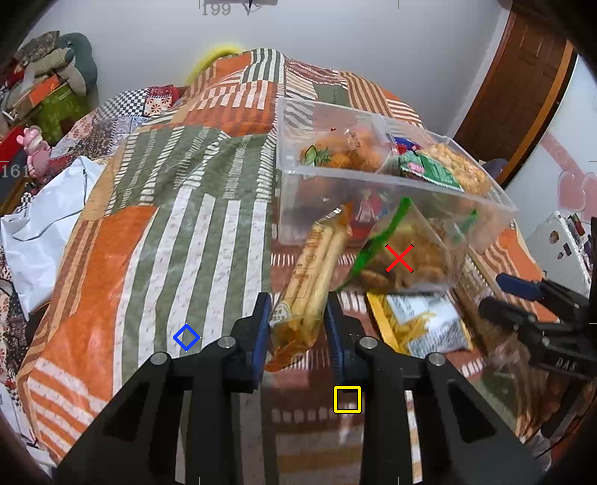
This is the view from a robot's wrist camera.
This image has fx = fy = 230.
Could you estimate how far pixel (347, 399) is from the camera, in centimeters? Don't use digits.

Eleven centimetres

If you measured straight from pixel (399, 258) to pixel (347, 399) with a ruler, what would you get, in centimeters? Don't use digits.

Nine centimetres

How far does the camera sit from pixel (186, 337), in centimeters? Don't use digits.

Twelve centimetres

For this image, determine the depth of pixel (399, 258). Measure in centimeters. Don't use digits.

Thirteen centimetres

